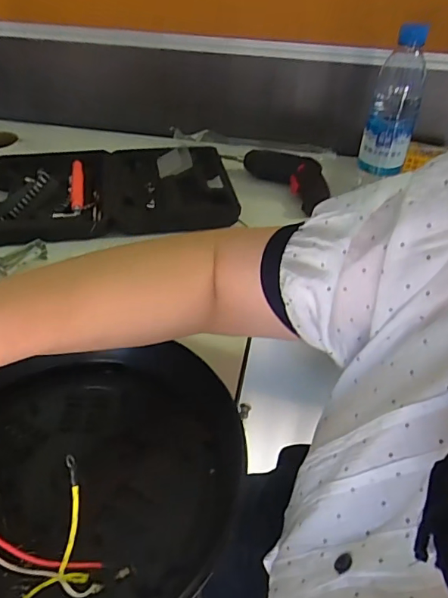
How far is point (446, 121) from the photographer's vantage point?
74.2cm

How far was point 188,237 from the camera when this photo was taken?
1.223 feet

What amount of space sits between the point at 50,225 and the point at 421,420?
49.4 cm

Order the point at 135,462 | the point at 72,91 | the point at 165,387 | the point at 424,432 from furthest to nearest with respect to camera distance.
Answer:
the point at 72,91
the point at 165,387
the point at 135,462
the point at 424,432

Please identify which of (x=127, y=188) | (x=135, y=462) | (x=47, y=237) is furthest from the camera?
(x=127, y=188)

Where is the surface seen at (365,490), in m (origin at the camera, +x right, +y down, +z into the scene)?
(0.078, 0.106, 0.254)

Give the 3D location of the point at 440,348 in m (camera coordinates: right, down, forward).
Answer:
(0.115, 0.026, 0.245)

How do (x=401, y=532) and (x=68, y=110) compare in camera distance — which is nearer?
(x=401, y=532)

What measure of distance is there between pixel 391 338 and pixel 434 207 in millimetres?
83

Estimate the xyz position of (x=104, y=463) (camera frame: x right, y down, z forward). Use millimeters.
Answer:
(-92, 126, 353)

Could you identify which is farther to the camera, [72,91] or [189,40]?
[72,91]

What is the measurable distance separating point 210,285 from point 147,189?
1.231ft

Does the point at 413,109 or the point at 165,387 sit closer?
the point at 165,387

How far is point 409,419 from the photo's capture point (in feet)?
0.788

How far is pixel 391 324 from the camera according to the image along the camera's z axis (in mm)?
280

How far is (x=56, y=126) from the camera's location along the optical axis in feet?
2.807

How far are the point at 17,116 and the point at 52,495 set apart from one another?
2.598 ft

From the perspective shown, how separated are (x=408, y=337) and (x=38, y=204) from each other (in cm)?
50.2

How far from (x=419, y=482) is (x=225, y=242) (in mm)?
209

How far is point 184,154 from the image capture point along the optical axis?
72.1 cm

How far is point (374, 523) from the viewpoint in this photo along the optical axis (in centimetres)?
25.2

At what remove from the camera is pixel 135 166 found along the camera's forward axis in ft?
2.411

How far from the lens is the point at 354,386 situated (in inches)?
12.42
